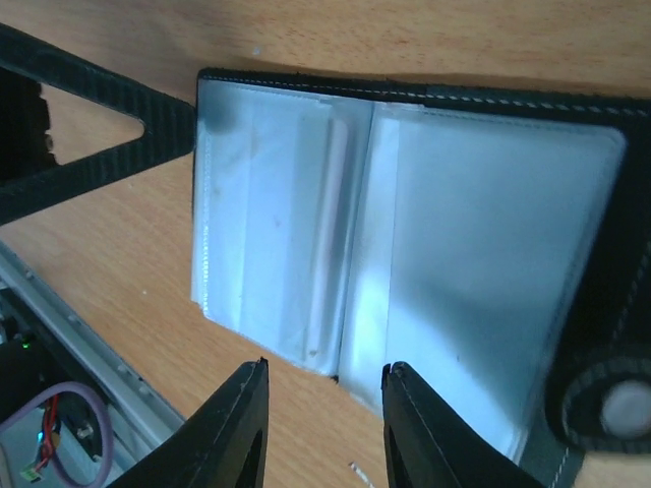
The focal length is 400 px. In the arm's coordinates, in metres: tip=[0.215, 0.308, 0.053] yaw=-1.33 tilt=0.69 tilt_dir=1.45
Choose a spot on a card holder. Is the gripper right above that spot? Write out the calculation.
Card holder: at (432, 228)
Going straight down, the gripper lands at: (389, 336)
Offset right in the picture ≈ 0.011 m
Offset up in the picture ≈ 0.034 m
Picture right, in the arm's axes = (cos(yaw), sin(yaw)) = (cos(-1.33), sin(-1.33)) = (0.238, -0.971)
Picture up, in the arm's axes = (-sin(yaw), cos(yaw)) = (0.971, 0.238)
Move = offset right · picture right + offset up · picture up = 0.011 · (0.238, -0.971) + 0.034 · (0.971, 0.238) = (0.036, -0.003) m
New position = tip + move = (0.215, 0.308) + (0.036, -0.003) = (0.251, 0.305) m
Length of the move = √(0.036² + (-0.003)²) = 0.036 m
Lined up (within 0.02 m)? 0.036 ≥ 0.02, so no
